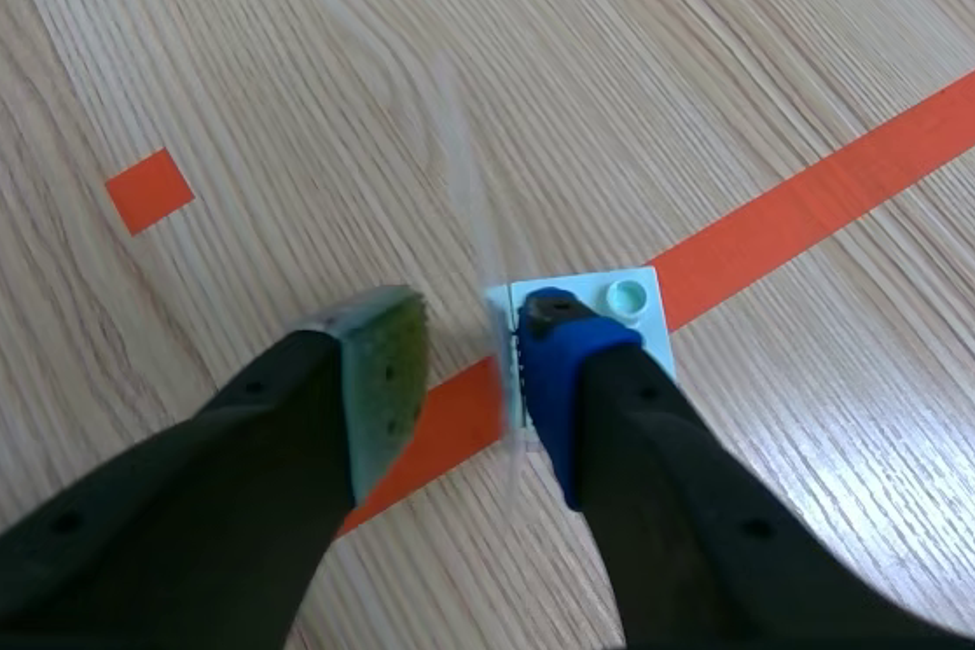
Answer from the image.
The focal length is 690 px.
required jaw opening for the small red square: 2.0 centimeters
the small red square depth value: 20.0 centimeters
